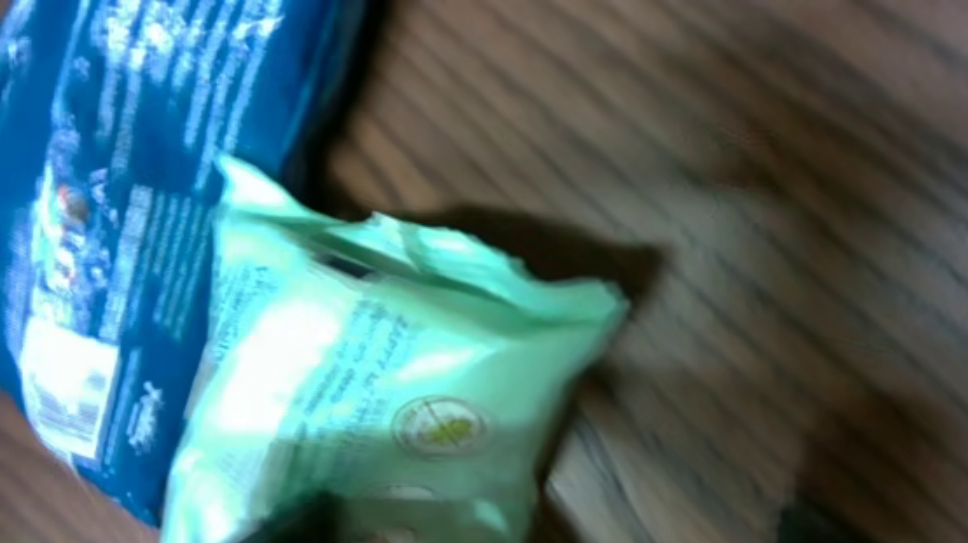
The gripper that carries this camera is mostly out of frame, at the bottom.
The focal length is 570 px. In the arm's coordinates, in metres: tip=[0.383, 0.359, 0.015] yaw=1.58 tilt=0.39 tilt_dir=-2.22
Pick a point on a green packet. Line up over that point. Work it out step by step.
Green packet: pixel (395, 351)
Spot straight below the gripper: (586, 462)
Gap right in the picture ≈ -0.022 m
Gap up in the picture ≈ 0.029 m
Picture right, in the arm's axes = (cos(yaw), sin(yaw)) = (cos(1.58), sin(1.58)) = (-0.009, 1.000)
Picture up, in the arm's axes = (-sin(yaw), cos(yaw)) = (-1.000, -0.009)
Move = gap right × picture right + gap up × picture up = -0.022 × (-0.009, 1.000) + 0.029 × (-1.000, -0.009) = (-0.029, -0.022) m
Target = tip + move = (0.383, 0.359) + (-0.029, -0.022) = (0.354, 0.337) m
Length of the move = √((-0.029)² + (-0.022)²) = 0.036 m
Lined up already (within 0.02 m)? 0.036 ≥ 0.02, so no
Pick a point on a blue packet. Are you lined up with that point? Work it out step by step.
Blue packet: pixel (151, 84)
Spot straight below the gripper: (586, 462)
Gap right in the picture ≈ -0.082 m
Gap up in the picture ≈ 0.074 m
Picture right, in the arm's axes = (cos(yaw), sin(yaw)) = (cos(1.58), sin(1.58)) = (-0.009, 1.000)
Picture up, in the arm's axes = (-sin(yaw), cos(yaw)) = (-1.000, -0.009)
Move = gap right × picture right + gap up × picture up = -0.082 × (-0.009, 1.000) + 0.074 × (-1.000, -0.009) = (-0.073, -0.083) m
Target = tip + move = (0.383, 0.359) + (-0.073, -0.083) = (0.310, 0.276) m
Length of the move = √((-0.073)² + (-0.083)²) = 0.111 m
Lined up (within 0.02 m)? 0.111 ≥ 0.02, so no
